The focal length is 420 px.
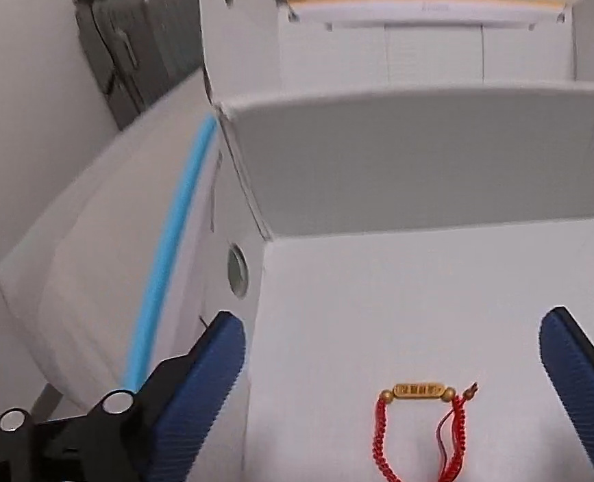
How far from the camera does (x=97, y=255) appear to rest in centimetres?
34.6

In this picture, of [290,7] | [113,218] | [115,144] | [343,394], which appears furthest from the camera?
[115,144]

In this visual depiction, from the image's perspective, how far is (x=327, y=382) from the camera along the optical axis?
0.251 m

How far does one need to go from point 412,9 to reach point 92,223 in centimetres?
39.5

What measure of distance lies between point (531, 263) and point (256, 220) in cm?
20.2

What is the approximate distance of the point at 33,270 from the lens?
0.380 meters

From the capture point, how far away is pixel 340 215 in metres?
0.301

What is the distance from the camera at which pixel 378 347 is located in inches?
10.12

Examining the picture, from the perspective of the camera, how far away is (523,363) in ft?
0.741

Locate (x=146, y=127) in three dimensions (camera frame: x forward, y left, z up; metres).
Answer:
(0.496, 0.194, 0.137)

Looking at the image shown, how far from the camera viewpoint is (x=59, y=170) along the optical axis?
0.785 m

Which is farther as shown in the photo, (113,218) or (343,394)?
(113,218)

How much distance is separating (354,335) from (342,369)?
2.4 centimetres

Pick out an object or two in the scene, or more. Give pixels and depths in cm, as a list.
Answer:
- open white box (463,163): 25.2 cm
- gold bar (419,390): 23.2 cm

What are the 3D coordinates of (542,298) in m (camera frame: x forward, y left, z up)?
(0.248, -0.163, -0.042)

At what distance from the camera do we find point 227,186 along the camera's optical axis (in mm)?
257

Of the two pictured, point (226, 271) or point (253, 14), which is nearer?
point (226, 271)

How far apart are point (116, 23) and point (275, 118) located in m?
0.535
